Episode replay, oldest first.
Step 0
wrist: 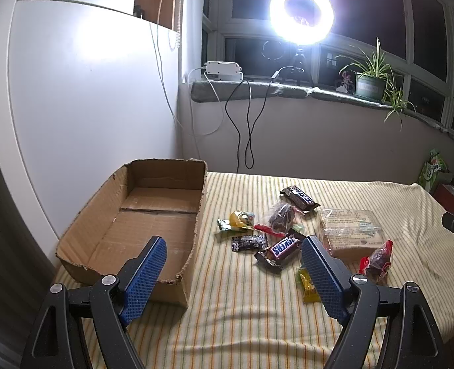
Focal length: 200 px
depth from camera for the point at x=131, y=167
About 14.8 in.

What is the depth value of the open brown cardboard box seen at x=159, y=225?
About 12.1 in from the camera.

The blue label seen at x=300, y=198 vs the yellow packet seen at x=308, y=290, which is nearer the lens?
The yellow packet.

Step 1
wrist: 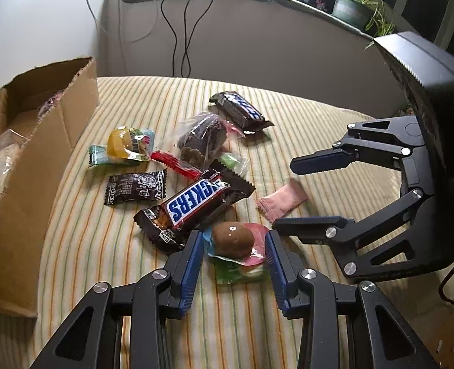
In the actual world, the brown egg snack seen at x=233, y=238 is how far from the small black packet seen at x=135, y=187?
About 3.2 in.

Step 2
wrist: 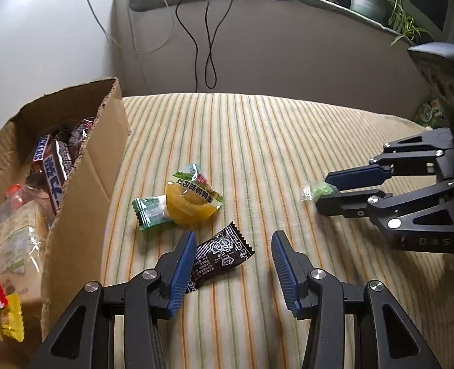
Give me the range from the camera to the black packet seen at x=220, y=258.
Approximately 4.6 in.

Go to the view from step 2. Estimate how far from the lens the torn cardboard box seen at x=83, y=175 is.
Its depth is about 3.7 in.

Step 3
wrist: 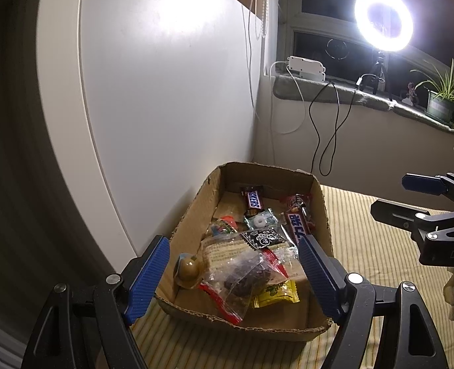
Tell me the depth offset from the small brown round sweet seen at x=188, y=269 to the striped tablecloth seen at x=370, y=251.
by 1.7 in

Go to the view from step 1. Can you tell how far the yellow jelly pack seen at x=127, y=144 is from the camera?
Approximately 5.9 in.

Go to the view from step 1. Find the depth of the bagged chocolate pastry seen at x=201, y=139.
6.3 in or so.

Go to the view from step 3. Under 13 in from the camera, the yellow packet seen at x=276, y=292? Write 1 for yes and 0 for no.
1

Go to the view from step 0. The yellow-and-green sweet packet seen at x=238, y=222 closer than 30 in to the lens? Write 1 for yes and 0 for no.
1

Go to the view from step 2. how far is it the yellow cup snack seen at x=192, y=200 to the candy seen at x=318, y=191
roughly 3.9 in

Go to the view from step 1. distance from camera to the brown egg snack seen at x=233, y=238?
I'd estimate 4.5 in.

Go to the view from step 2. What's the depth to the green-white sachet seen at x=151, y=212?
Roughly 5.1 in.

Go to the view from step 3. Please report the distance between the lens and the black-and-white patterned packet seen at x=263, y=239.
8.0 in, roughly.

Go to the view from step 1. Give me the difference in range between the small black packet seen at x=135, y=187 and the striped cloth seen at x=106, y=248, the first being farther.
My estimate is 1.0 in.

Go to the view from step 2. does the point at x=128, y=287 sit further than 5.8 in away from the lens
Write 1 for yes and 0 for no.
0

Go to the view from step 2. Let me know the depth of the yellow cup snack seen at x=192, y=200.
5.2 in, roughly.

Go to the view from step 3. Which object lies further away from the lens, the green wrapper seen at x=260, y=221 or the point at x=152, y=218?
My answer is the green wrapper seen at x=260, y=221.

